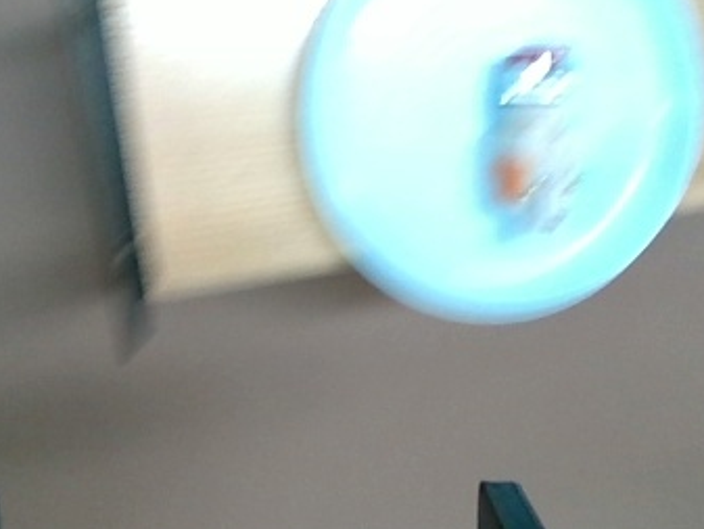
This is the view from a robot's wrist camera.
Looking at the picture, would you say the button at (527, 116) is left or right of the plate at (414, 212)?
Right

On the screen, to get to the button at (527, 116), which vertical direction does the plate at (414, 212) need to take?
Up

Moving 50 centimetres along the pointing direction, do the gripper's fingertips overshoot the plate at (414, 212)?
Yes

